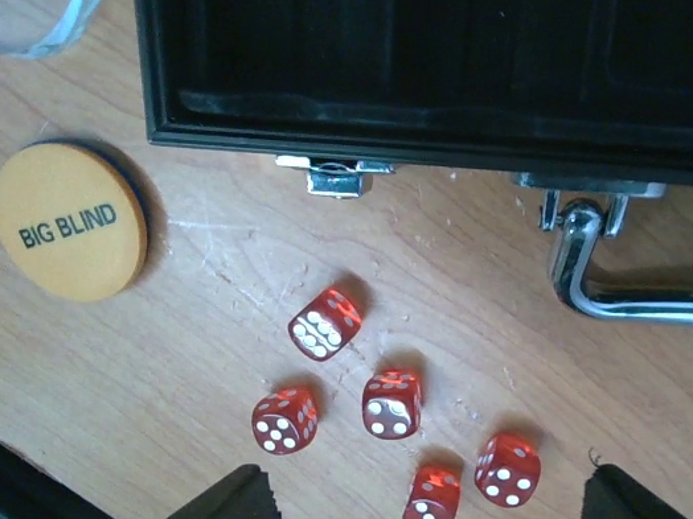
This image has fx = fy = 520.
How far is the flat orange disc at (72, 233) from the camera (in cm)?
16.1
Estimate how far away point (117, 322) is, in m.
0.174
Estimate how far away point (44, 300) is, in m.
0.174
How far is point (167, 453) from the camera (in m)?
0.189
